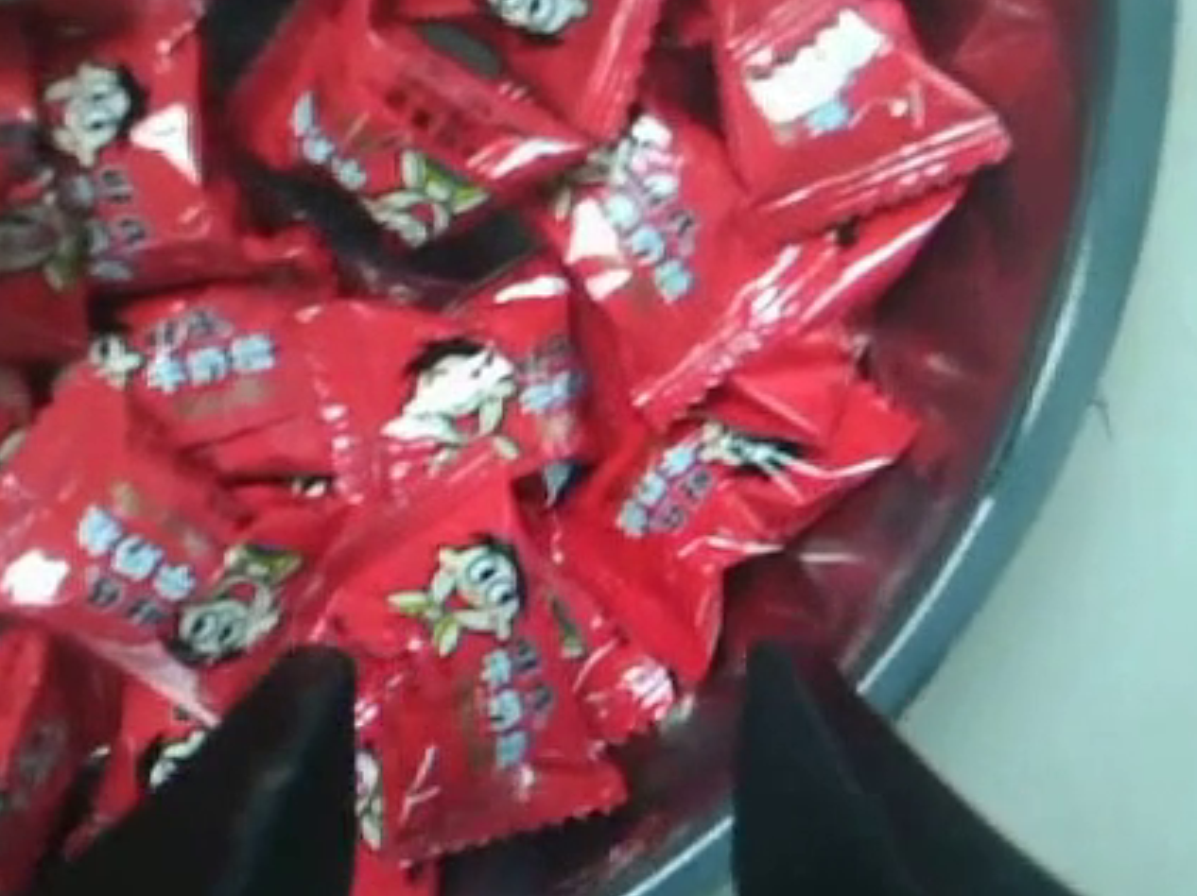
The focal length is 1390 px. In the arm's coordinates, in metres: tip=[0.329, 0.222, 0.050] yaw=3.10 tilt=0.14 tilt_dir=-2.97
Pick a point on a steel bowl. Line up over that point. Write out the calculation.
Steel bowl: pixel (1048, 7)
Going straight down, the gripper lands at: (503, 546)
Gap right in the picture ≈ 0.059 m
Gap up in the picture ≈ 0.059 m
Picture right, in the arm's axes = (cos(yaw), sin(yaw)) = (cos(3.10), sin(3.10)) = (-0.999, 0.042)
Picture up, in the arm's axes = (-sin(yaw), cos(yaw)) = (-0.042, -0.999)
Move = gap right · picture right + gap up · picture up = 0.059 · (-0.999, 0.042) + 0.059 · (-0.042, -0.999) = (-0.061, -0.056) m
New position = tip + move = (0.329, 0.222) + (-0.061, -0.056) = (0.268, 0.166) m
Length of the move = √((-0.061)² + (-0.056)²) = 0.083 m
Lined up before the move (within 0.02 m)? 0.083 ≥ 0.02, so no
